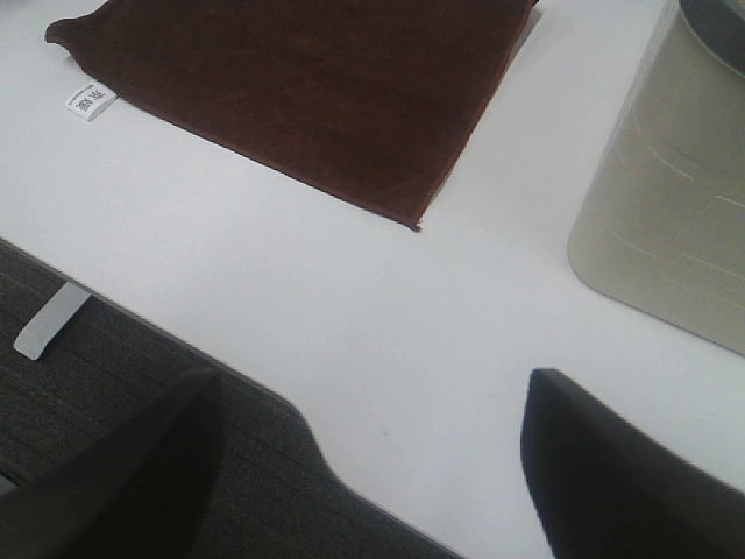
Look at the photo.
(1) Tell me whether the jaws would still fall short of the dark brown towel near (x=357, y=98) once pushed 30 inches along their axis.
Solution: No
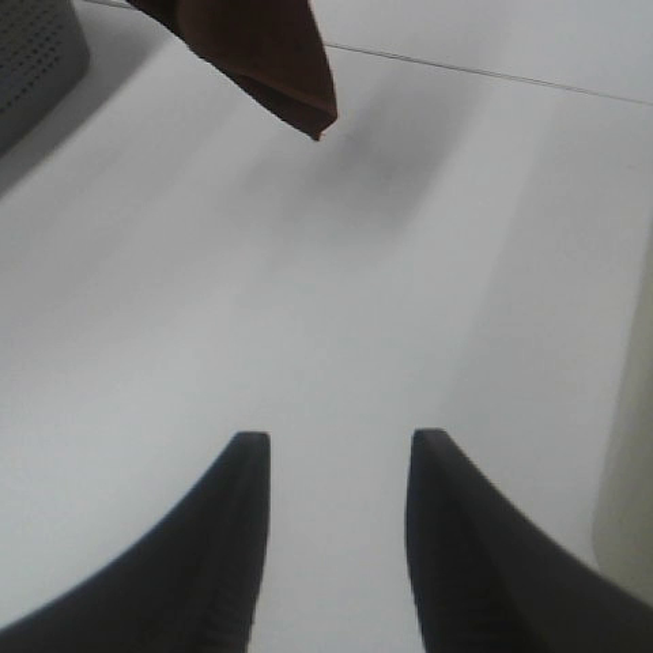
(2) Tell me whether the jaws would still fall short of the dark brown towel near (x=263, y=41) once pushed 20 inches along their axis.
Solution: No
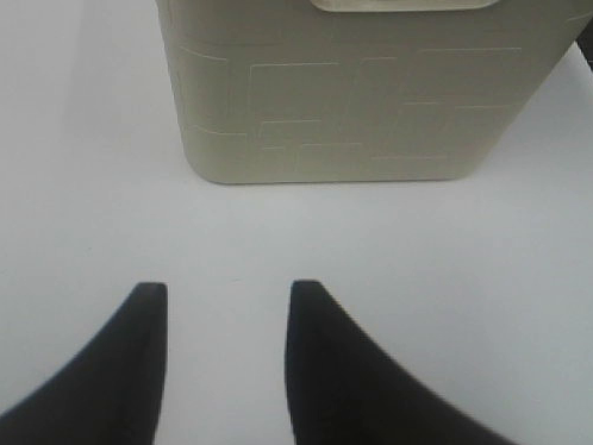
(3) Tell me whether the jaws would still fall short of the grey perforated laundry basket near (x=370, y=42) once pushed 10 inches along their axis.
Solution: No
